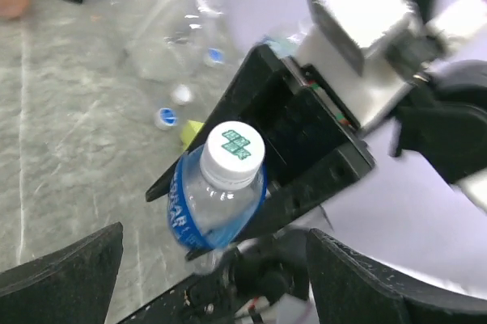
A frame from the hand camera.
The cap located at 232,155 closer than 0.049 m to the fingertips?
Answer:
yep
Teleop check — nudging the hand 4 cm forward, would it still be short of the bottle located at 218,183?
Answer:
nope
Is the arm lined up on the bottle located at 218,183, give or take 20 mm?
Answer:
yep
